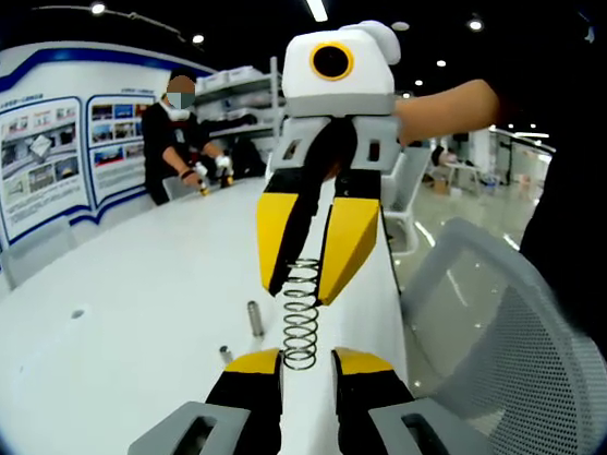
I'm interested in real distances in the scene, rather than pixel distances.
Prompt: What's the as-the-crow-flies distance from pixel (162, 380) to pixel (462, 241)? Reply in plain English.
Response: approx 439mm

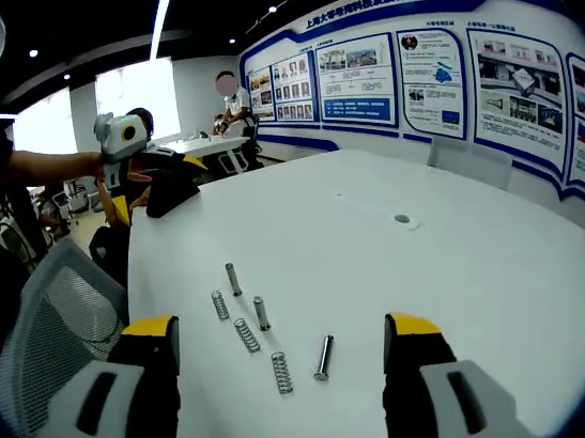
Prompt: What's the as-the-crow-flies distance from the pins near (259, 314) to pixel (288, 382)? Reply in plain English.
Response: approx 93mm

